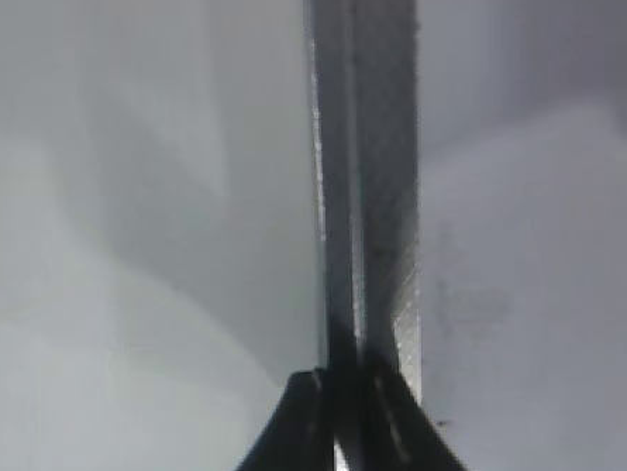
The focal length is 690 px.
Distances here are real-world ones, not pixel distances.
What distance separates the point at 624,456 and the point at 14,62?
0.431 ft

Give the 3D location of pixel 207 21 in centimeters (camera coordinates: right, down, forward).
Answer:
(-1.7, -3.4, 11.3)

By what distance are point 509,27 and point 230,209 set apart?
56mm

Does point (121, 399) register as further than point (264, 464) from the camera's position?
Yes

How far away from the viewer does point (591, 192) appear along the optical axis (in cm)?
12.0

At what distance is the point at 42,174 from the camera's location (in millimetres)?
119

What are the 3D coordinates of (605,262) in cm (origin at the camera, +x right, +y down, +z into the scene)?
(5.3, 0.5, 12.4)

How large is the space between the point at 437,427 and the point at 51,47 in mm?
95

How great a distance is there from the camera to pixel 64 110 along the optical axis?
11.6 cm

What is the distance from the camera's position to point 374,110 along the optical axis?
0.371 ft

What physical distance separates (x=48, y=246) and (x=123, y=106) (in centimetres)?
2.8

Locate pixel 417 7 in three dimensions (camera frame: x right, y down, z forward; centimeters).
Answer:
(1.7, -3.7, 11.2)

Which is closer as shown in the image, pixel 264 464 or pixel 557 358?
pixel 264 464

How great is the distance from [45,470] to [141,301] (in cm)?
4.0

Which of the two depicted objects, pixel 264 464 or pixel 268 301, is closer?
pixel 264 464

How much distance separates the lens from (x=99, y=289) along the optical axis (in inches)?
4.91

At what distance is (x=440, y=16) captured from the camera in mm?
113

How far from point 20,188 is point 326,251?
53mm

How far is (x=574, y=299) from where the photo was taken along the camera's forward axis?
12.6 cm

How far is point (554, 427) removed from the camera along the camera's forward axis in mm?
131

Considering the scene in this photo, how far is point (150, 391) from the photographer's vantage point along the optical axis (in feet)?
0.427
